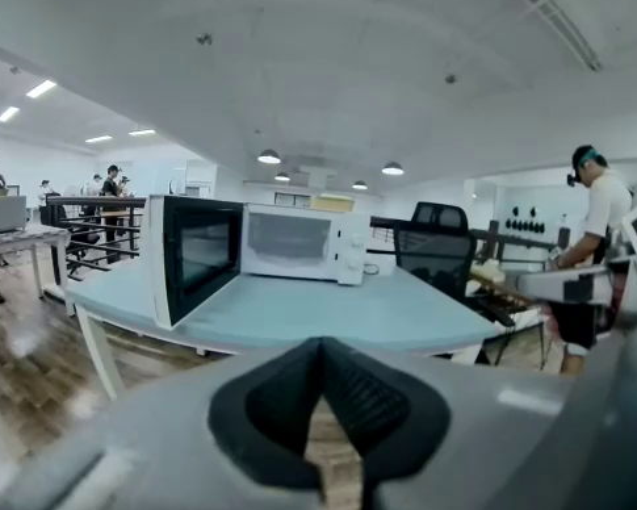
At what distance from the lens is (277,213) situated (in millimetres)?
675

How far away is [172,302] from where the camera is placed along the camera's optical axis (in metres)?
0.321

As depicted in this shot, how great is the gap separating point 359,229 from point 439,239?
744 millimetres

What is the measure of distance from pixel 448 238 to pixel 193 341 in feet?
4.317

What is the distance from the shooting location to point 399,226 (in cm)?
123.4

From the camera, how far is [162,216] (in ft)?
0.896

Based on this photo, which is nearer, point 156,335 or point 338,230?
point 156,335

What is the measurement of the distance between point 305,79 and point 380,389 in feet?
12.787

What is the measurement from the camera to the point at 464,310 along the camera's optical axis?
1.901 ft

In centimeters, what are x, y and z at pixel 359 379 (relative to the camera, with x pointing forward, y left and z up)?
(7.8, -1.8, -5.4)

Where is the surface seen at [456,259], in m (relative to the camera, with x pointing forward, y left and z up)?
(1.079, -0.839, -0.038)

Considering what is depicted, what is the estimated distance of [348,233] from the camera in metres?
0.683

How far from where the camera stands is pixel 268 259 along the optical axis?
0.725 m

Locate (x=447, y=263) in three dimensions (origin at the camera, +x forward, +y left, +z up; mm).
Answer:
(1104, -788, -61)

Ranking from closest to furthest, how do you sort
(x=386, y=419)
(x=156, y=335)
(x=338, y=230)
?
(x=386, y=419) → (x=156, y=335) → (x=338, y=230)

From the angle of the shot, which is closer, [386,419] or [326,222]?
[386,419]

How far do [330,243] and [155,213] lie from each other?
531 mm

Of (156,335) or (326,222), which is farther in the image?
(326,222)

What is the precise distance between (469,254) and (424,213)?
1.227ft

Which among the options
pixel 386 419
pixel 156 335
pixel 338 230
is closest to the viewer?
pixel 386 419

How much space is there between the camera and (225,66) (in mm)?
2069

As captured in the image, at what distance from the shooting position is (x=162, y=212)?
27.2 cm

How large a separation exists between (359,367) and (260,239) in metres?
0.673
